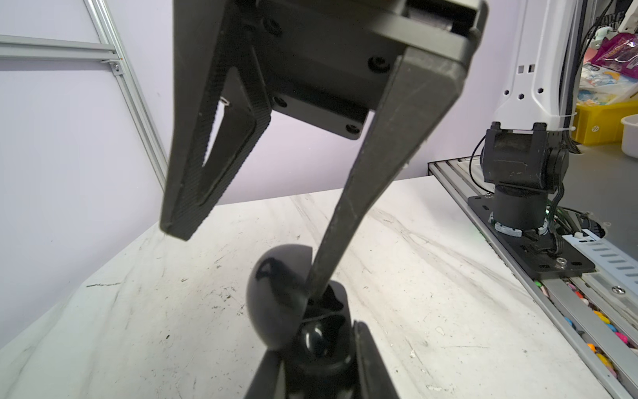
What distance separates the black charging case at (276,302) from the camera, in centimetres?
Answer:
Its depth is about 8.3 centimetres.
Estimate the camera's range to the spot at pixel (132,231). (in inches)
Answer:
That's 25.9 inches.
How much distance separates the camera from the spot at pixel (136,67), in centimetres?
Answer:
Estimated at 66.1 centimetres.
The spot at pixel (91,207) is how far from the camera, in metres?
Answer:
Close to 0.567 metres.
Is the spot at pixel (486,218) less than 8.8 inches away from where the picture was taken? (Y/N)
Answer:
N
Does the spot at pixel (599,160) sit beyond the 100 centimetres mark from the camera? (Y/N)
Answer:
N
